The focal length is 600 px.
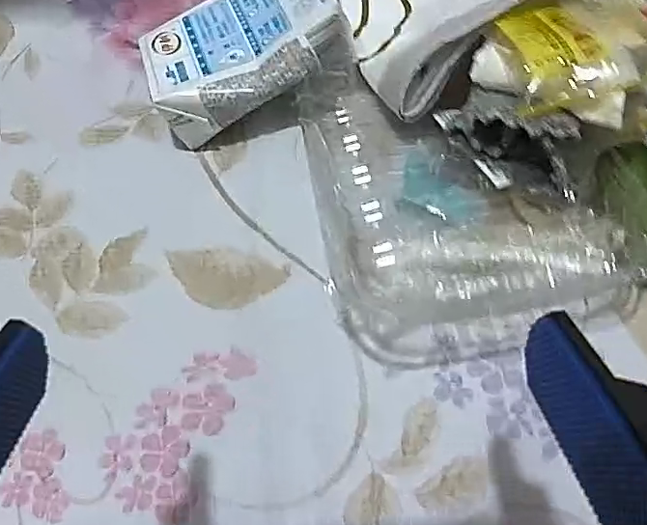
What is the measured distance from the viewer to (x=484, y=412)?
211mm

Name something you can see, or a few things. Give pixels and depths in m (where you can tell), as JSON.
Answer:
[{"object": "milk carton", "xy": [239, 47], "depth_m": 0.288}, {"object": "clear plastic container", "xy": [442, 226]}]

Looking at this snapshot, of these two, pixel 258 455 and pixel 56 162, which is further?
pixel 56 162

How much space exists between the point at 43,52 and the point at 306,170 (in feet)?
0.705

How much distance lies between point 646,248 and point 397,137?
135 millimetres

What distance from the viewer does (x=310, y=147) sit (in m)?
0.296

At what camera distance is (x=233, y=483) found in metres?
0.203

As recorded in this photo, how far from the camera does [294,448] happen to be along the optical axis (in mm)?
209

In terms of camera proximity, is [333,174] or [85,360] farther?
[333,174]

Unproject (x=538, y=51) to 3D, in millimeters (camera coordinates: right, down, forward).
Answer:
(88, -82, 219)

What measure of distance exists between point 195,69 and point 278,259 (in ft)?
0.359

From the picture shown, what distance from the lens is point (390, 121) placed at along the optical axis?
0.991 ft

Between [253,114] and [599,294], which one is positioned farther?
[253,114]

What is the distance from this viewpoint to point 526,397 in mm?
213

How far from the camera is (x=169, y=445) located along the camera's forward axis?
212mm

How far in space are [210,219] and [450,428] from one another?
14.5 cm

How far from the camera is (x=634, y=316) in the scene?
23.2 centimetres

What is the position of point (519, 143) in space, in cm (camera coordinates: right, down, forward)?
(8.4, -4.9, 24.2)
